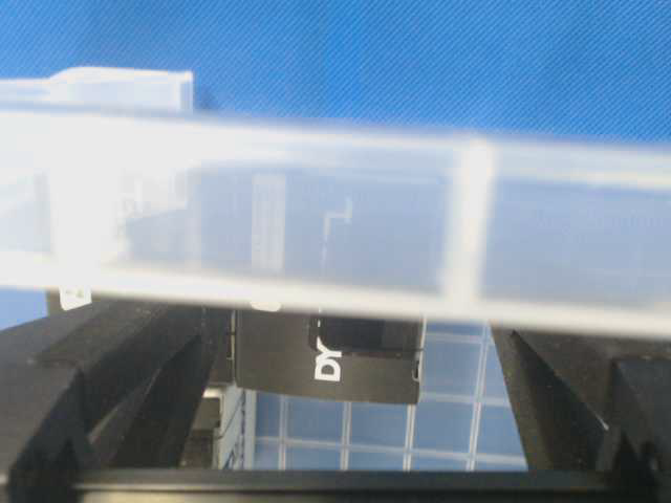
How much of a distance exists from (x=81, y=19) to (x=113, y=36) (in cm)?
1.1

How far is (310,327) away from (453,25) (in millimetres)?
95

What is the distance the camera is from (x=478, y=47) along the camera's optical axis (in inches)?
7.65

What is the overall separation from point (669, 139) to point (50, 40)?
0.18 m

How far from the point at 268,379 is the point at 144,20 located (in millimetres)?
109

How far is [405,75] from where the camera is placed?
7.76 inches

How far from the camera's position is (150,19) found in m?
0.20

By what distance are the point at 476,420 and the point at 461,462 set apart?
0.02 m

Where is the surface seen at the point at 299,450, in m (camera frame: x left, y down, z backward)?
(0.011, 0.067, -0.241)

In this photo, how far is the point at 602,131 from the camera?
0.20m

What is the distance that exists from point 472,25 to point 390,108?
3.2 cm

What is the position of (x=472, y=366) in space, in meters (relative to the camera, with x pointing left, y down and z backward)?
(-0.047, 0.035, -0.227)

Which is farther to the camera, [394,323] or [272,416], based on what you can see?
[272,416]

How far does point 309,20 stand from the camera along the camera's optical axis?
0.19m

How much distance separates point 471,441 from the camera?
0.23 m

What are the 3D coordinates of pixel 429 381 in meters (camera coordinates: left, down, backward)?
(-0.033, 0.041, -0.229)

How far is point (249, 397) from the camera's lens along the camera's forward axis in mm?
218

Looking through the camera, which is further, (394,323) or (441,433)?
(441,433)

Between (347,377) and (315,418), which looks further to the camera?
(315,418)

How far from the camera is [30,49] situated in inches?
7.89

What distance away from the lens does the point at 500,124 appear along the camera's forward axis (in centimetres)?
20.0
